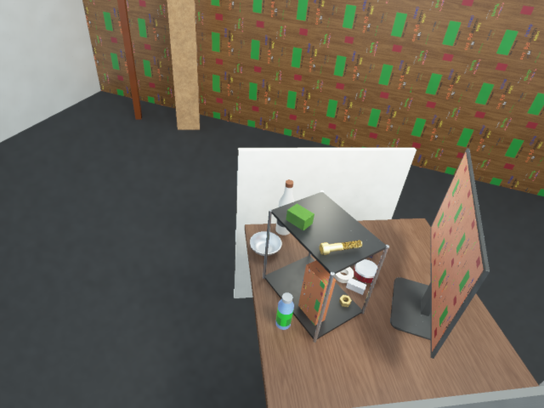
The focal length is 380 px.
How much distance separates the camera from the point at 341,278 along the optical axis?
1.307 meters

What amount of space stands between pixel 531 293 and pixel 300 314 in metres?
1.968

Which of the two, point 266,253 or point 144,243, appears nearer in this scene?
point 266,253

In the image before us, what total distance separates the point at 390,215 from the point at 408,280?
659 mm

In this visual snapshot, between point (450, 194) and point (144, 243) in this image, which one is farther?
point (144, 243)

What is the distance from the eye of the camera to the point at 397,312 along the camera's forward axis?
1.226 metres

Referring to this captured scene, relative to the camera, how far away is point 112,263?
7.602 ft

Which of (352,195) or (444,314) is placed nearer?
(444,314)

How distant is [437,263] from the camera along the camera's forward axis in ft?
3.779

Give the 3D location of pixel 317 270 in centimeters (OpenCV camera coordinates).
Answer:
(12.9, 18.9, 108.4)

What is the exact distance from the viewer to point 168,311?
208.7 centimetres

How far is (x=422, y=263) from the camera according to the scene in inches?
56.02

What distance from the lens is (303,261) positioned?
1369 millimetres

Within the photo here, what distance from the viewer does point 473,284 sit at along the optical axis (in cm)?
81.0

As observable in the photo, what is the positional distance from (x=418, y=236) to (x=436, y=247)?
332 mm

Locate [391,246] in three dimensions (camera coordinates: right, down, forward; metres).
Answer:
(0.462, 0.163, 1.482)

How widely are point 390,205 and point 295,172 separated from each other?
547 millimetres

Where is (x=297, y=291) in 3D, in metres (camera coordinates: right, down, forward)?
(0.083, 0.287, 1.262)

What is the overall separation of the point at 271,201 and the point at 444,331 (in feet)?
3.316

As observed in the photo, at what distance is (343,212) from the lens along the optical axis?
44.95 inches

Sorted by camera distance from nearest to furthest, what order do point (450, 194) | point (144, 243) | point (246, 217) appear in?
1. point (450, 194)
2. point (246, 217)
3. point (144, 243)

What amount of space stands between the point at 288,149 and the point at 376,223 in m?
0.482

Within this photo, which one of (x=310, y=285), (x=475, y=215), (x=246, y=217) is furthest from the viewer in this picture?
(x=246, y=217)
